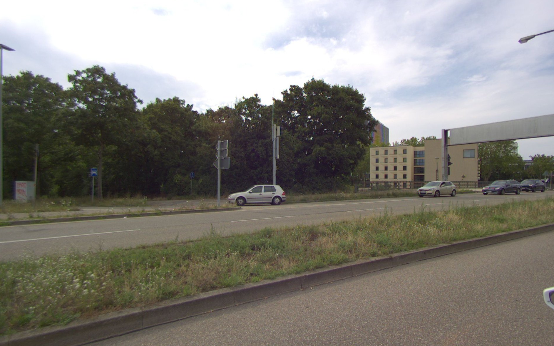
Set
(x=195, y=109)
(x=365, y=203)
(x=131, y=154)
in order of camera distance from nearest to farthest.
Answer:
(x=365, y=203), (x=131, y=154), (x=195, y=109)

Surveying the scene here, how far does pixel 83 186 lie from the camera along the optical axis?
4155 cm

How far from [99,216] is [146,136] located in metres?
20.1

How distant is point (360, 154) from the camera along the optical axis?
32245 millimetres

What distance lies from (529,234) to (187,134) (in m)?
34.6

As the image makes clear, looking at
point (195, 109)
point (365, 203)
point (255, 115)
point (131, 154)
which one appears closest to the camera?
point (365, 203)

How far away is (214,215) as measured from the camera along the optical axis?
11107 millimetres

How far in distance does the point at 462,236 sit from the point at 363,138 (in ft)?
85.7

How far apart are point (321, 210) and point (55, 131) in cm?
2588

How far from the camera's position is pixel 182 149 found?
1415 inches

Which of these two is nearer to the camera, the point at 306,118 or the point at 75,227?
the point at 75,227

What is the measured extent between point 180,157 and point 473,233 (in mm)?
30520

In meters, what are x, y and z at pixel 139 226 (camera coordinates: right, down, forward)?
(-4.03, 1.49, 8.44)

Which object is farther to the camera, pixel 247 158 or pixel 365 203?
pixel 247 158

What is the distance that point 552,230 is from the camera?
8.59 m

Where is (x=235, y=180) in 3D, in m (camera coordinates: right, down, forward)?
(-4.17, 0.70, 29.19)

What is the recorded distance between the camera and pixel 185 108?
34258mm

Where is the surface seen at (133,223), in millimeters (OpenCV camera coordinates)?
(-4431, 1501, 8925)

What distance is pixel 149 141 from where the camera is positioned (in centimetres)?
3248

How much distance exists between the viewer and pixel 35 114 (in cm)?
2748

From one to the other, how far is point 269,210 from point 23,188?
27795mm

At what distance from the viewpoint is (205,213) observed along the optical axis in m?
11.9

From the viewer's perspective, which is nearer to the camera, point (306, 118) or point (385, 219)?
point (385, 219)
